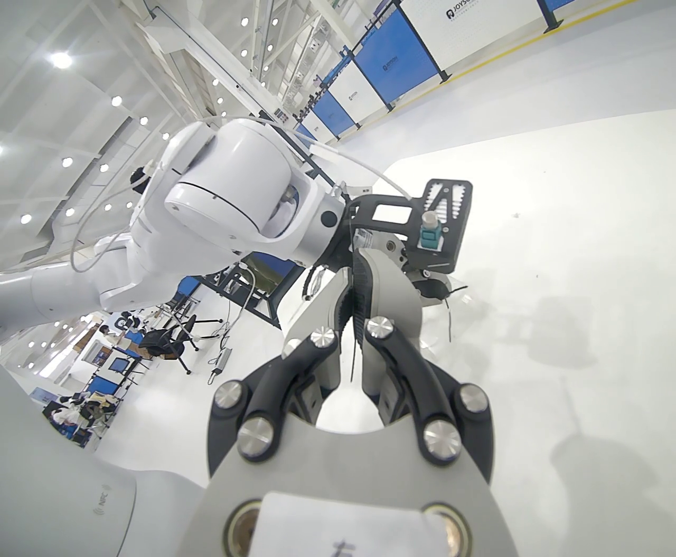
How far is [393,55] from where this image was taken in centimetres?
351.1

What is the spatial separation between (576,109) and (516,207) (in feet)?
5.479

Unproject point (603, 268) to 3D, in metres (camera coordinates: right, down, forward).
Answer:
(0.239, 0.002, 0.229)

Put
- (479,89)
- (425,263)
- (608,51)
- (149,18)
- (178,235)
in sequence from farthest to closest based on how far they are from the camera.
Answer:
1. (149,18)
2. (479,89)
3. (608,51)
4. (178,235)
5. (425,263)

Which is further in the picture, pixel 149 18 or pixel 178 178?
pixel 149 18

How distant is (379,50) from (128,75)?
418.3 centimetres

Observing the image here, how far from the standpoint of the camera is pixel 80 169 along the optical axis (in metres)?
4.175

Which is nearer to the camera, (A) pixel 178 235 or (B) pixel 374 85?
(A) pixel 178 235

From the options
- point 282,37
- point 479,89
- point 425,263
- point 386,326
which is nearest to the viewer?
point 386,326

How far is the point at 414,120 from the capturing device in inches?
129.62

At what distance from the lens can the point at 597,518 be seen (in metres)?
0.140

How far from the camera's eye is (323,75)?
15.965 feet

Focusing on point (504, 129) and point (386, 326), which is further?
point (504, 129)

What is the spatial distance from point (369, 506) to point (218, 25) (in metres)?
6.338

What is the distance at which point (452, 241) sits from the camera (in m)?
0.170

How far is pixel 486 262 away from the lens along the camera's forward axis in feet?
1.083

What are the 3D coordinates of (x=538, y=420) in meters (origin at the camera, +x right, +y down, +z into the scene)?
(0.154, 0.124, 0.197)

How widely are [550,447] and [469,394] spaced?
19.3cm

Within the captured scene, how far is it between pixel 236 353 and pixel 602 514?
3331 mm

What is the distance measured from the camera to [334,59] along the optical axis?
14.988 feet

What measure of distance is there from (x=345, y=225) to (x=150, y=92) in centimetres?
657.4

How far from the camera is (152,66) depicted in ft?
13.251

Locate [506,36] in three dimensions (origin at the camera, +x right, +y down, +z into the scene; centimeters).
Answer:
(170.4, -250.4, 257.8)
